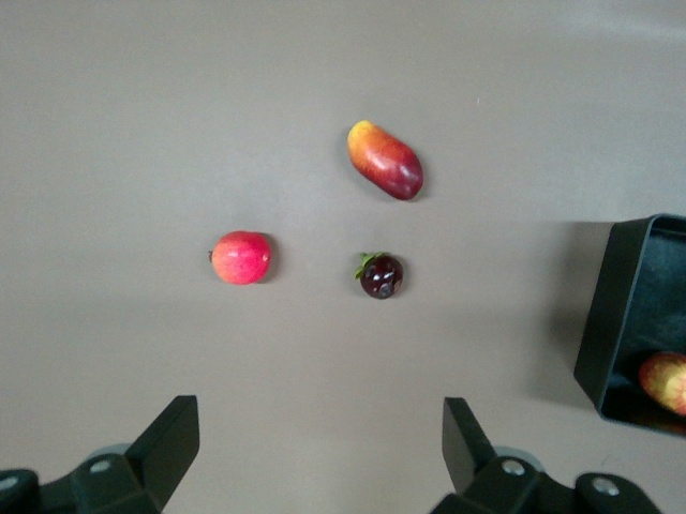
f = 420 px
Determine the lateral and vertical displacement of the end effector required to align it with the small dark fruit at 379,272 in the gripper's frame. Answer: 53 mm to the right; 14 mm up
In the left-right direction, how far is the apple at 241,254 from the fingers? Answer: 131 mm to the left
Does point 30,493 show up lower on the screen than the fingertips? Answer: Yes
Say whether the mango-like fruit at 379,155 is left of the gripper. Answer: No
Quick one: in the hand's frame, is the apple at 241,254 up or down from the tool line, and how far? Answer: 37 mm up
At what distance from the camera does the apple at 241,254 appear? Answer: 556 mm
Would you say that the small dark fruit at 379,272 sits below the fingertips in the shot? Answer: No
